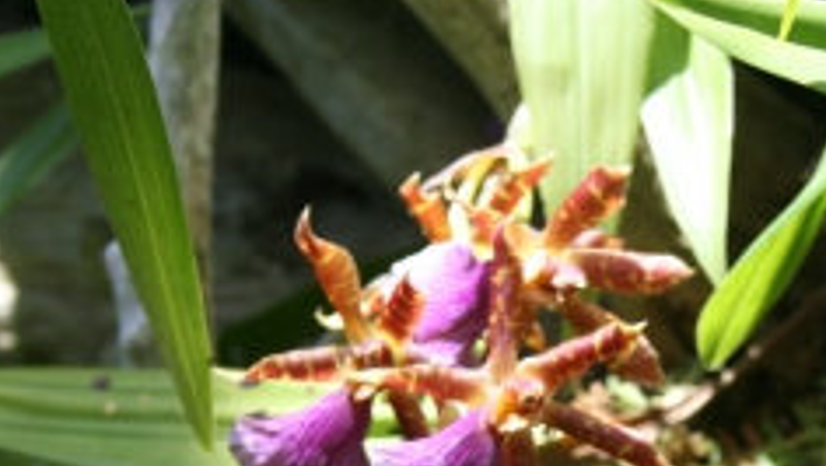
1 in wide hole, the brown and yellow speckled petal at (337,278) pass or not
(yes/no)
yes
